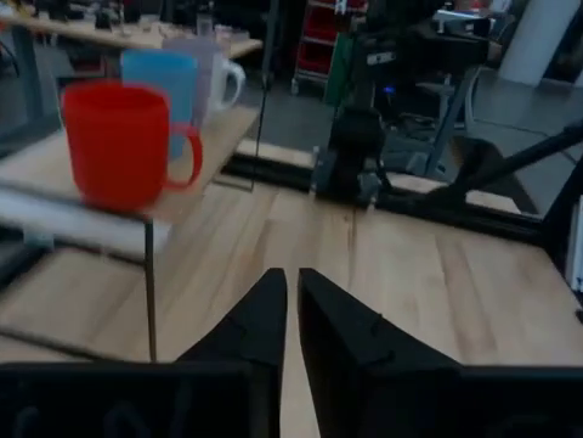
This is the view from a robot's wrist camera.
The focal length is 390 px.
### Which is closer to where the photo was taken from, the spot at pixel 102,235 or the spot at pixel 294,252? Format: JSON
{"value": "spot at pixel 102,235"}

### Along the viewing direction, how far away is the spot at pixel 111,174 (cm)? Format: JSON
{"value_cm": 31.4}

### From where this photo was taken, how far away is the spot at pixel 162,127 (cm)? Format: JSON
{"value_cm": 31.5}

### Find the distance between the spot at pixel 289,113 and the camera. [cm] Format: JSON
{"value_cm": 352.1}

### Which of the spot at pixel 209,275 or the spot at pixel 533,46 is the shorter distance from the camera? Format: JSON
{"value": "spot at pixel 209,275"}

